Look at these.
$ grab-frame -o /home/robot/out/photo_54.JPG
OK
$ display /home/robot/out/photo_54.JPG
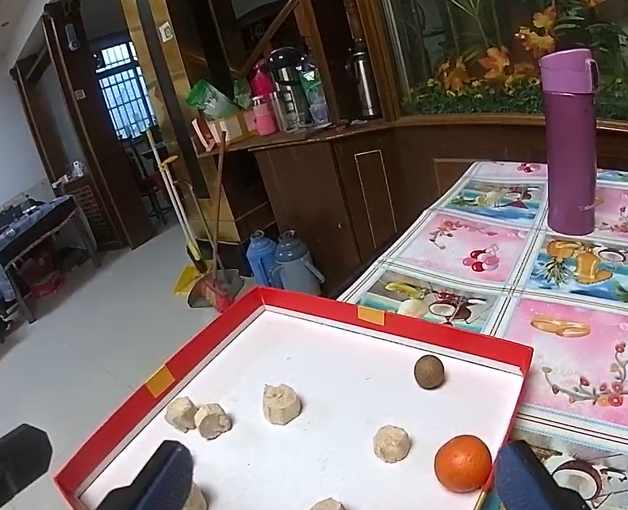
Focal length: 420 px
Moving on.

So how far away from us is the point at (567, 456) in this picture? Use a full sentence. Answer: The point at (567, 456) appears at a camera distance of 20 cm.
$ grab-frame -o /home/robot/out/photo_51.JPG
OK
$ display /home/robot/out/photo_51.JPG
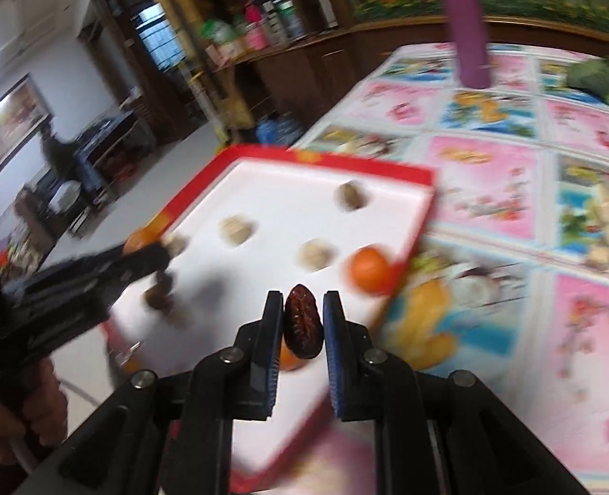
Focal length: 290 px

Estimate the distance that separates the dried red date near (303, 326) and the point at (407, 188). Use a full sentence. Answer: Between the dried red date near (303, 326) and the point at (407, 188), the distance is 18 cm.
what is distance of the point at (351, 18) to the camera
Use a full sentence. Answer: Along the camera's viewing axis, the point at (351, 18) is 110 cm out.
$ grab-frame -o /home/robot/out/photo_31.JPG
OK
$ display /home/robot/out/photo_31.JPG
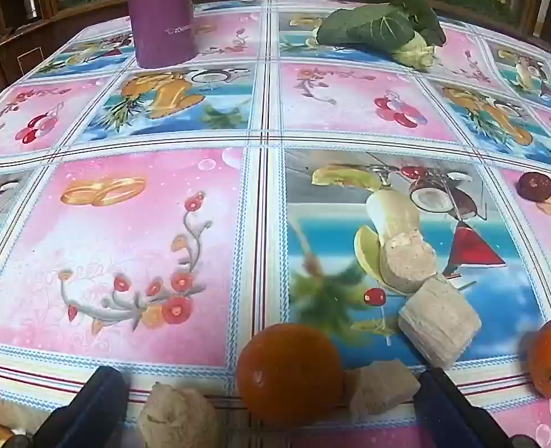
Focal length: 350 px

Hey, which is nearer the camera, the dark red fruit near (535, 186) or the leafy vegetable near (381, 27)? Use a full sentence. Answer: Between the dark red fruit near (535, 186) and the leafy vegetable near (381, 27), the lens is nearest to the dark red fruit.
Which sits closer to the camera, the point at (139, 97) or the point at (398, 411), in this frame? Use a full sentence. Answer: The point at (139, 97) and the point at (398, 411) differ in depth, and the closer of them is the point at (398, 411).
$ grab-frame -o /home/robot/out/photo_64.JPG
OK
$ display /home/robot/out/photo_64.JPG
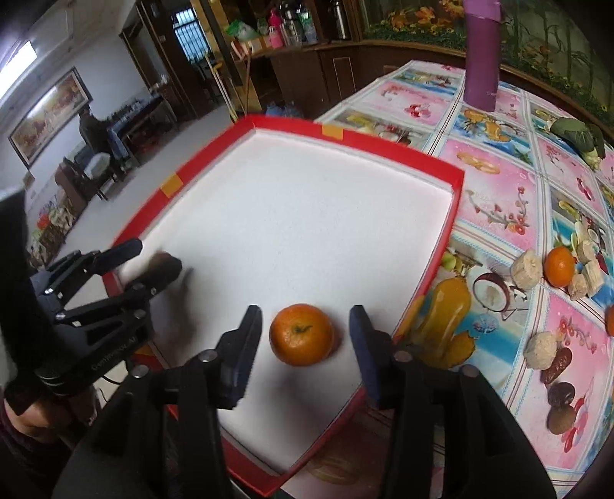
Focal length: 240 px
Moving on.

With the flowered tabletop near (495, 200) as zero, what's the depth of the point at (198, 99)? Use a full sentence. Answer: The depth offset of the point at (198, 99) relative to the flowered tabletop near (495, 200) is 259 cm.
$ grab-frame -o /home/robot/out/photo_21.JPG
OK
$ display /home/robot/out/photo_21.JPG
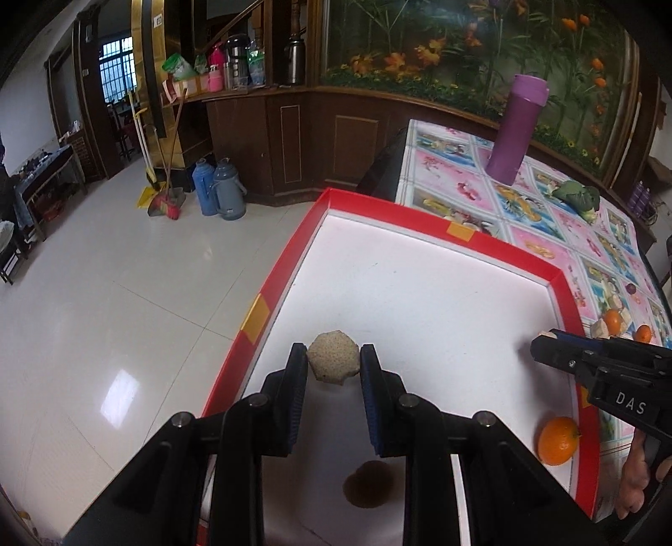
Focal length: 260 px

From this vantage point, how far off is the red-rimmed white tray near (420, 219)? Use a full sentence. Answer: The red-rimmed white tray near (420, 219) sits 21 cm from the camera.
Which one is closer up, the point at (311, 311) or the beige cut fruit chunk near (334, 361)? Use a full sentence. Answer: Comparing the point at (311, 311) with the beige cut fruit chunk near (334, 361), the nearer to the camera is the beige cut fruit chunk near (334, 361).
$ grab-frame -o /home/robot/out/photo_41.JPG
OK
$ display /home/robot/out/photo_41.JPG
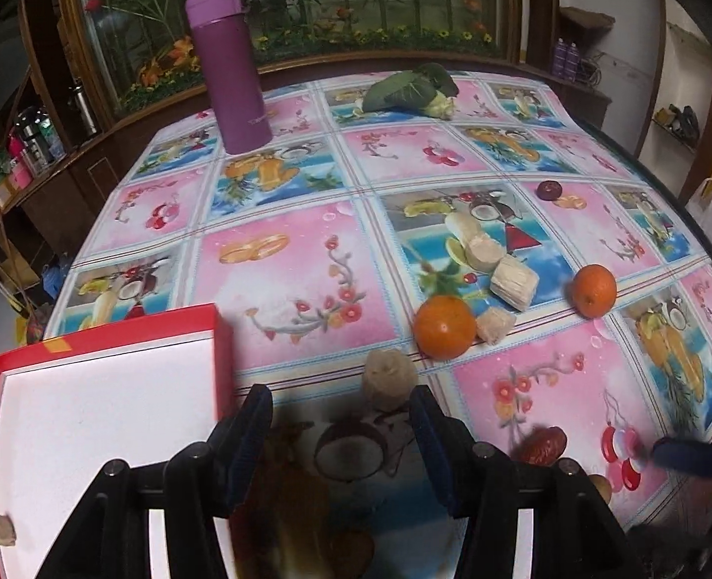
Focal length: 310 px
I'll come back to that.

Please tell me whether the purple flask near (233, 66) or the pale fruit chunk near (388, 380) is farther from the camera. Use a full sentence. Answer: Depth comparison of the purple flask near (233, 66) and the pale fruit chunk near (388, 380): the farther is the purple flask.
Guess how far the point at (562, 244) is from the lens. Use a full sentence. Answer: The camera's distance to the point at (562, 244) comes out to 20 cm.
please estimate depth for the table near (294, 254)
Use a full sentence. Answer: In camera coordinates, the table near (294, 254) has a depth of 21 cm.
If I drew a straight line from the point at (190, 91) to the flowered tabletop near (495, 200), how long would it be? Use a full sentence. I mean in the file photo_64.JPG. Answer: The distance from the point at (190, 91) to the flowered tabletop near (495, 200) is 384 cm.
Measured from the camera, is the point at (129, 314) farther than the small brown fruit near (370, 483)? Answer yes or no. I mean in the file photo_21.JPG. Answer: Yes.
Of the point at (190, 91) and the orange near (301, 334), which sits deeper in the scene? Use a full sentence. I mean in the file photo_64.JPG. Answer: Of the two, the point at (190, 91) and the orange near (301, 334), the farther is the point at (190, 91).
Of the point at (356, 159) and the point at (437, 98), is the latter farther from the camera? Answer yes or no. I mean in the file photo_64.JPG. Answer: Yes.
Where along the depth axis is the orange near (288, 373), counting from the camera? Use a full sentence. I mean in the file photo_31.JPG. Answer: The depth at the orange near (288, 373) is 9 cm.
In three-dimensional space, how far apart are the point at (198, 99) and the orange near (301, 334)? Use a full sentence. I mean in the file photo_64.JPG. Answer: distance from the point at (198, 99) to the orange near (301, 334) is roughly 388 cm
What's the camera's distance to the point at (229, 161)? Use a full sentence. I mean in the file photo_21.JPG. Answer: Relative to the camera, the point at (229, 161) sits at a depth of 137 cm.
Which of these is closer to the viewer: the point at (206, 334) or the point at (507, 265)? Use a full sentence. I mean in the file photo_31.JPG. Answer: When the point at (206, 334) and the point at (507, 265) are compared by distance to the camera, the closer is the point at (206, 334).
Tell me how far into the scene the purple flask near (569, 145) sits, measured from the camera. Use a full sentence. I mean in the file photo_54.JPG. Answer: The purple flask near (569, 145) lies at roughly 40 cm from the camera.
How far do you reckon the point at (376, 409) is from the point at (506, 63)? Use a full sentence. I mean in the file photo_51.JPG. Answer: Measured point to point, the point at (376, 409) and the point at (506, 63) are 56 cm apart.
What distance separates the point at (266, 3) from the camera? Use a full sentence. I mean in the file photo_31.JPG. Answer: The point at (266, 3) has a depth from the camera of 40 cm.
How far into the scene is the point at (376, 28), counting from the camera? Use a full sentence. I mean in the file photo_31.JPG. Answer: Along the camera's viewing axis, the point at (376, 28) is 31 cm out.
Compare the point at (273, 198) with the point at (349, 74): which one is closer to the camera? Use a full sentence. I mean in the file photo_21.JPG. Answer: Measured from the camera, the closer of the point at (273, 198) and the point at (349, 74) is the point at (349, 74).
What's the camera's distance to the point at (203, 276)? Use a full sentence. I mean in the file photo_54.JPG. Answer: The point at (203, 276) is at a depth of 225 cm.
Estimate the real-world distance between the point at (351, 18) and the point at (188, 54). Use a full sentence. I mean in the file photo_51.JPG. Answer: distance from the point at (351, 18) to the point at (188, 54) is roughly 139 cm
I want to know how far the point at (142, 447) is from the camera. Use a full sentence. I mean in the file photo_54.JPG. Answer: From where the picture was taken, the point at (142, 447) is about 28 cm away.
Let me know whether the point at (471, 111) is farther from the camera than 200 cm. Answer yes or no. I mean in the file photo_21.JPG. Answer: No.
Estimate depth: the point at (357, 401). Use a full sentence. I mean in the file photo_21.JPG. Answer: The camera is separated from the point at (357, 401) by 13 cm.
